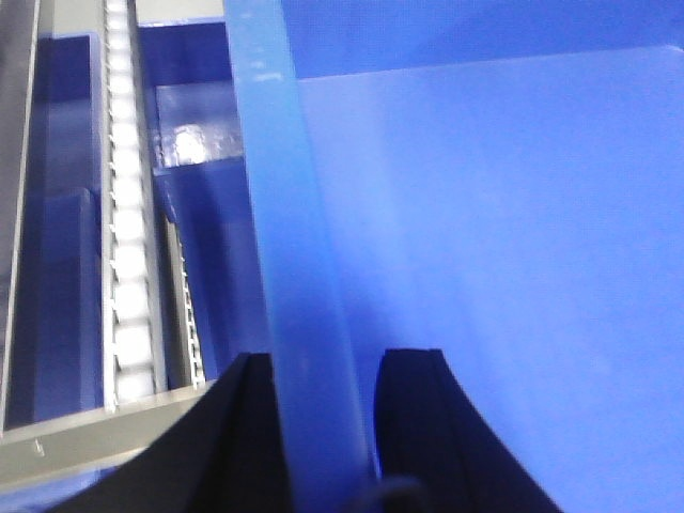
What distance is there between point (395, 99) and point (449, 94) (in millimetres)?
33

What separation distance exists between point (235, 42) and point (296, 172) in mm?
41

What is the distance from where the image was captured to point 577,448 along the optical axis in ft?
0.812

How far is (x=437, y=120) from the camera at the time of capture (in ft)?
1.012

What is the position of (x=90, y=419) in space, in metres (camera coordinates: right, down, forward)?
(-0.151, 0.119, 0.339)

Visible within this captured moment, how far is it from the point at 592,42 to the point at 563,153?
0.317 ft

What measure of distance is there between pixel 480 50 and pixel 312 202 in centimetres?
27.2

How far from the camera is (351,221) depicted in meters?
0.288

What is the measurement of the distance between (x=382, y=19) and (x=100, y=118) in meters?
0.301

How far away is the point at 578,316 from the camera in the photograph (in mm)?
280

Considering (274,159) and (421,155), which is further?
(421,155)

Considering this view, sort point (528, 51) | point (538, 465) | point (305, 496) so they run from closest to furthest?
1. point (305, 496)
2. point (538, 465)
3. point (528, 51)

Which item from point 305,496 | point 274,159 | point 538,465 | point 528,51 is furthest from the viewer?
point 528,51

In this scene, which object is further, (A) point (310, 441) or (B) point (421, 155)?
(B) point (421, 155)

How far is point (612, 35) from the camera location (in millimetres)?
358

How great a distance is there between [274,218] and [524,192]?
22.4 centimetres

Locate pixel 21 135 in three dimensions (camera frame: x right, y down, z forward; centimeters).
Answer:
(-22.6, -7.2, 39.5)

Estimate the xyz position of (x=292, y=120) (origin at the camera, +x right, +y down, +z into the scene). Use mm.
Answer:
(-8, -26, 120)

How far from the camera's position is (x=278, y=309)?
0.320 ft

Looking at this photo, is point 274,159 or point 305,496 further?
point 274,159

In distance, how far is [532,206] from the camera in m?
0.296

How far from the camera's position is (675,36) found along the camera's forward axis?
36.1 cm

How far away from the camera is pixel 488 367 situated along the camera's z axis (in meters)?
0.262
